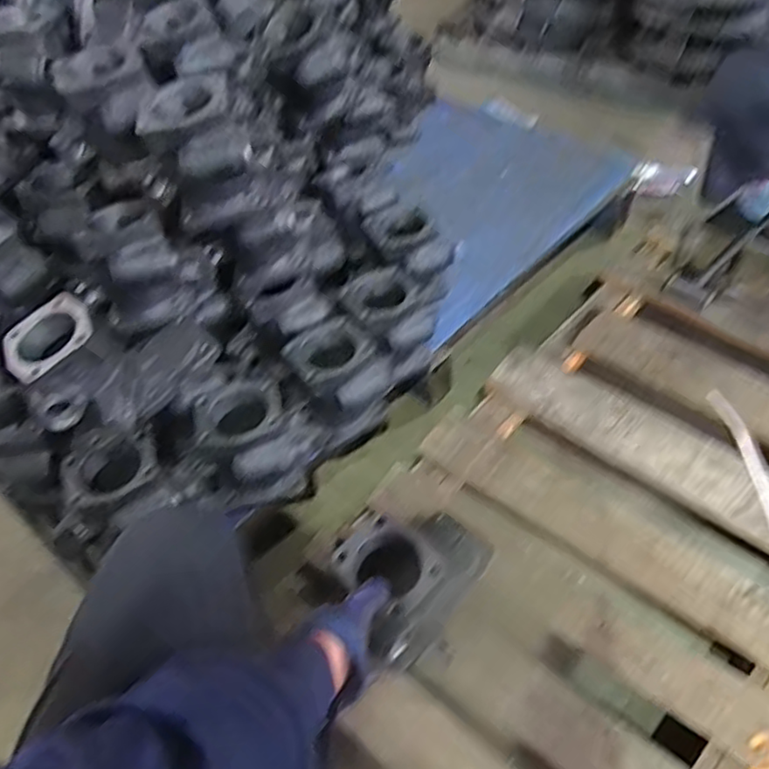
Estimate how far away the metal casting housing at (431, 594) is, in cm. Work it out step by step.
Edges: (469, 529), (374, 665)
Real size ≈ 18.4 cm
Apparent size = √((469 - 374)² + (665 - 529)²) = 166 px
Focal length ≈ 660 px
Depth = focal length × real size / apparent size = 660 × 18.4 / 166 = 73.2 cm
